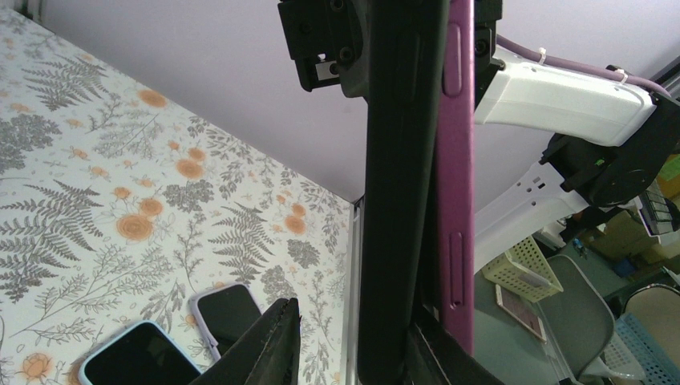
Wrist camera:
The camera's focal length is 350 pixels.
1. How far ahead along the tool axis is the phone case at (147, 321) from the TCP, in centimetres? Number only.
19.4
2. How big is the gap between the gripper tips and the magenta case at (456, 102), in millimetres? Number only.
62
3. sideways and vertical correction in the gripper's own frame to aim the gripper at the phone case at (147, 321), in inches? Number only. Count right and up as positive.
(-8.1, -8.0)
